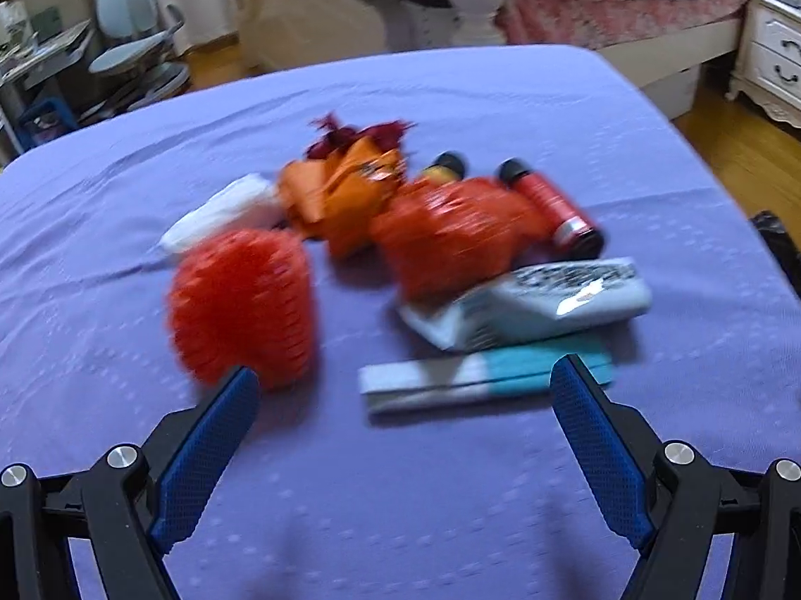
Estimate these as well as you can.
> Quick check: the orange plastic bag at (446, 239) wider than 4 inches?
no
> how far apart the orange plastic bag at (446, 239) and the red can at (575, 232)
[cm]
Approximately 6.6 centimeters.
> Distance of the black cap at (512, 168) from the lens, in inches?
8.6 inches from the camera.
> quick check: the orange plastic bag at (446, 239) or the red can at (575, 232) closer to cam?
The closer one is the orange plastic bag.
